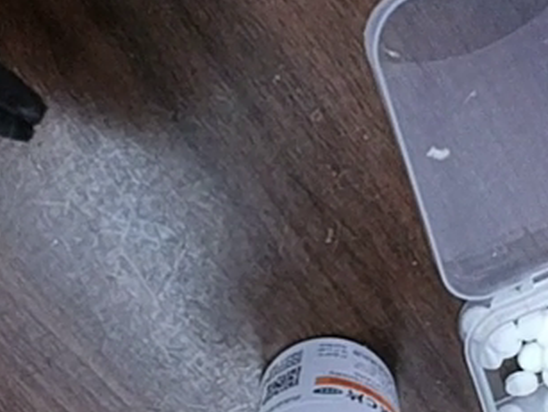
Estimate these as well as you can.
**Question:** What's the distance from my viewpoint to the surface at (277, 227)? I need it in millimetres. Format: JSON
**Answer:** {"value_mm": 133}

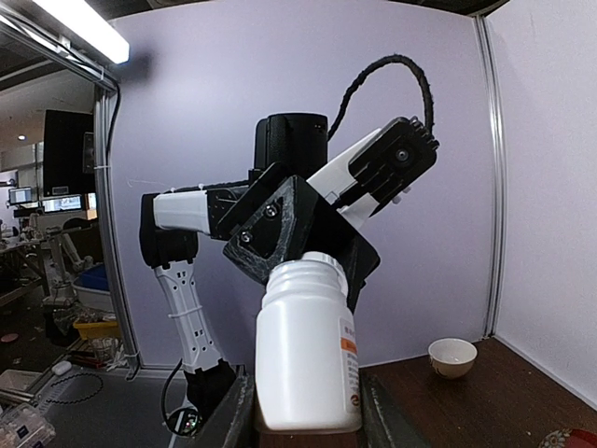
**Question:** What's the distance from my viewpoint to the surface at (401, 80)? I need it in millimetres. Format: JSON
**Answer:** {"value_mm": 696}

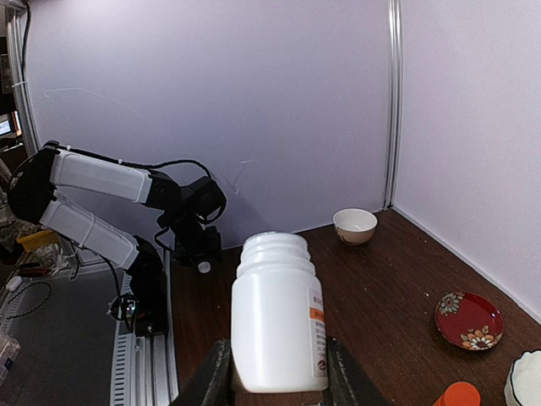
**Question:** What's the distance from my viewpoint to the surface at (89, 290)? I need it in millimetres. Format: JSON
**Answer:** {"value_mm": 598}

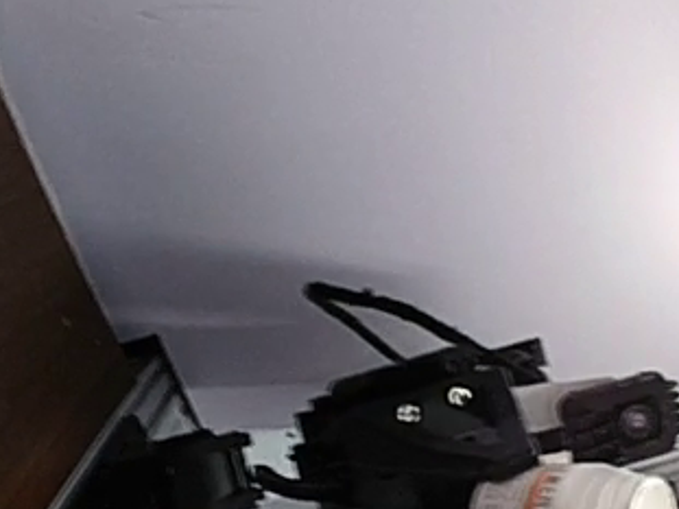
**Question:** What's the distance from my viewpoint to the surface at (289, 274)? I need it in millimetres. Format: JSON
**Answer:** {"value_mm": 761}

